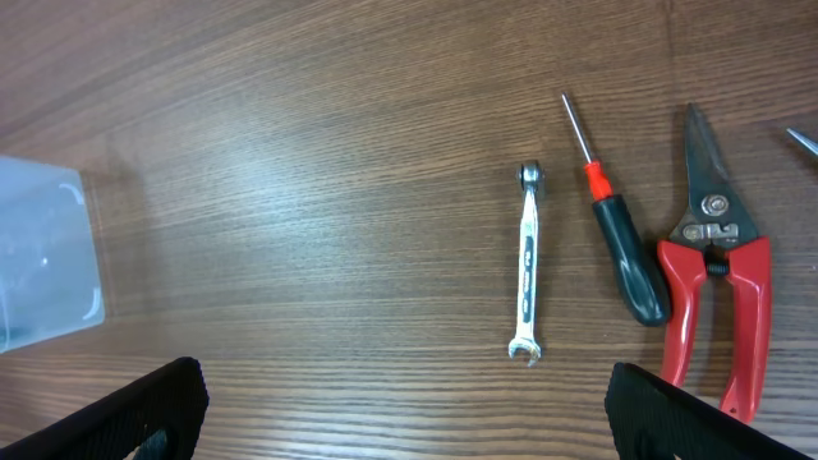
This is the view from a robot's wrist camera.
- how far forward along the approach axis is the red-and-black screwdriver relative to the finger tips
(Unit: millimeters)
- About 125 mm
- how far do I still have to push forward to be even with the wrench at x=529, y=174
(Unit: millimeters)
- About 159 mm
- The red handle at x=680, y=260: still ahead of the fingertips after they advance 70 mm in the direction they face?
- Yes
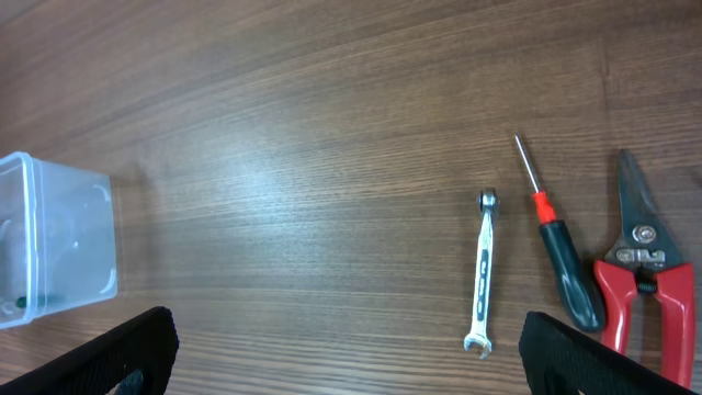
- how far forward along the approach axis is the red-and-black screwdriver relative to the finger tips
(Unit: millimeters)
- About 116 mm
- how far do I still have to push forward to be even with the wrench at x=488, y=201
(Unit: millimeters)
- About 157 mm
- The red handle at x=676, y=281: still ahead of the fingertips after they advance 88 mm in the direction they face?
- Yes
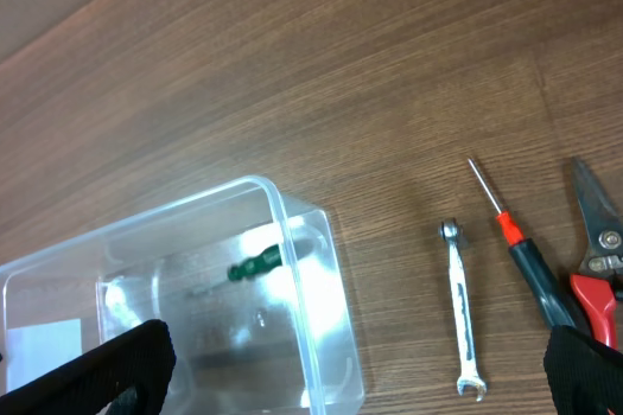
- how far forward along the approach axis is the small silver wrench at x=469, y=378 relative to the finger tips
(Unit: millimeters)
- About 123 mm
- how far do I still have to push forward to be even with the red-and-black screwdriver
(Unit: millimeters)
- About 121 mm
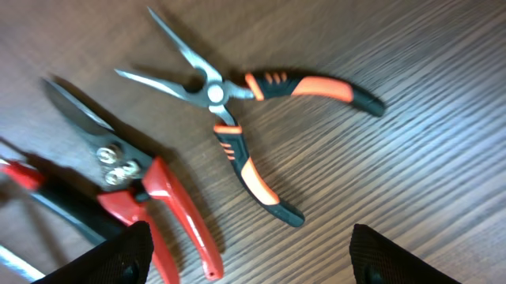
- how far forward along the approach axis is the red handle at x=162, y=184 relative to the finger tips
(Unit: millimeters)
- About 68 mm
